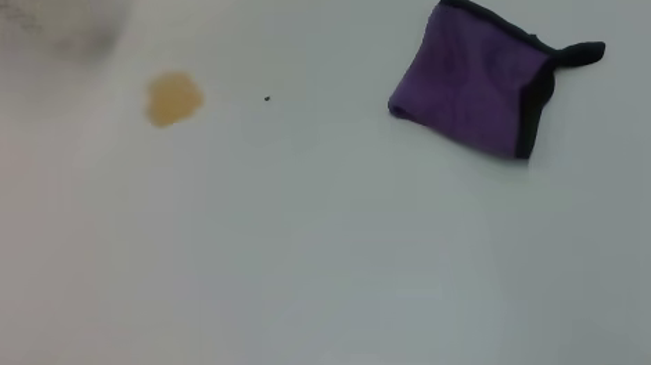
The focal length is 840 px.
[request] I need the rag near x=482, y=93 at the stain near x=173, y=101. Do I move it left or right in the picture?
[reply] left
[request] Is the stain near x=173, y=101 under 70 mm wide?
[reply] Yes
